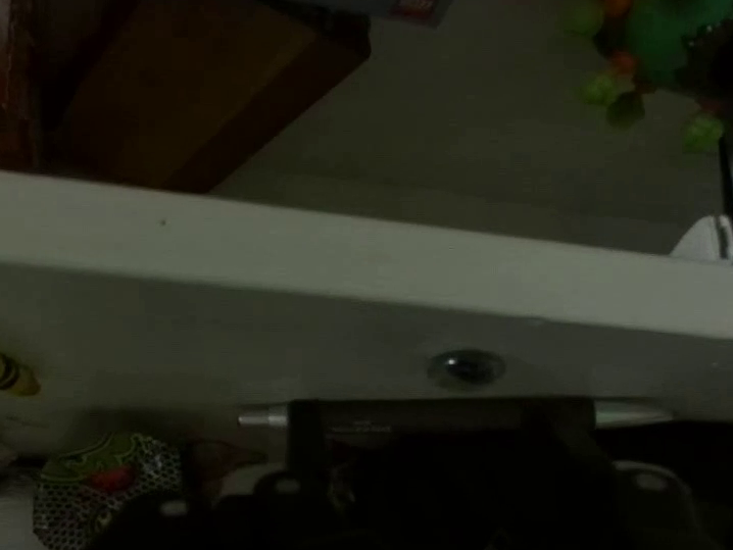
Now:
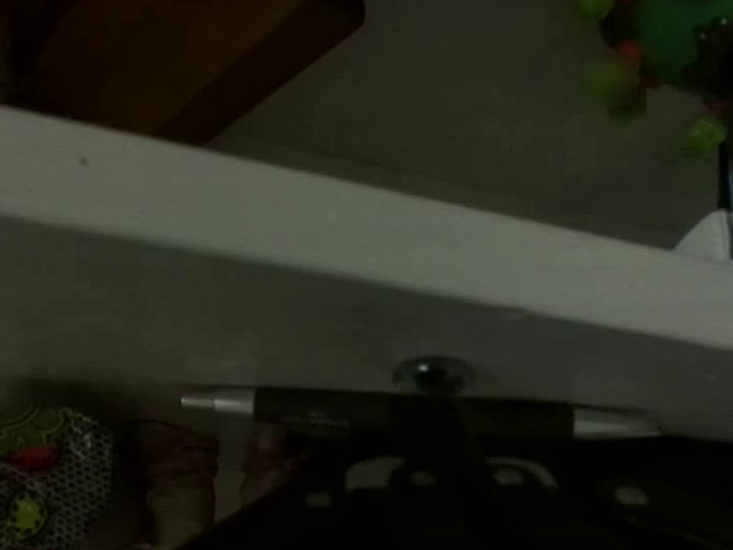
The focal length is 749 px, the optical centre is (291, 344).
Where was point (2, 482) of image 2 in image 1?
[86, 503]
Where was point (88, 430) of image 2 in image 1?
[158, 451]
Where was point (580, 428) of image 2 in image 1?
[601, 418]
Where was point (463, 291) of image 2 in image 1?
[488, 306]
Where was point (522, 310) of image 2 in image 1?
[540, 319]
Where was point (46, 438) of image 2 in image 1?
[121, 461]
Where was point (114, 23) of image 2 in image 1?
[137, 74]
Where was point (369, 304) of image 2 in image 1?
[407, 323]
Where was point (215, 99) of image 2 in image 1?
[234, 135]
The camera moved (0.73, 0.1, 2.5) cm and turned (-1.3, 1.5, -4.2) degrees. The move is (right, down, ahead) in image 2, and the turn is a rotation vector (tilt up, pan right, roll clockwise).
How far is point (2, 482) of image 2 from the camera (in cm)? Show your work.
Same point in image 1: (86, 503)
Lens distortion: small
Corrected for the turn = (86, 503) rotated by (1.3, -1.5, 4.2) degrees = (55, 470)
Shift in x = 55 - 2 = 53 px
Pixels from centre = 55 - 291 = -236 px
Depth = (focal length * move right - pixels from centre * move ahead) / shift = (749 * 0.73 - (-236) * 2.5) / 53 = (546.77 - (-590)) / 53 = 1136.77 / 53 = 21.4 cm
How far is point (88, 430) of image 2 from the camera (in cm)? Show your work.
Same point in image 1: (158, 451)
Lens distortion: small
Corrected for the turn = (158, 451) rotated by (1.3, -1.5, 4.2) degrees = (131, 423)
Shift in x = 131 - 88 = 43 px
Pixels from centre = 131 - 291 = -160 px
Depth = (focal length * move right - pixels from centre * move ahead) / shift = (749 * 0.73 - (-160) * 2.5) / 43 = (546.77 - (-400)) / 43 = 946.77 / 43 = 22.0 cm
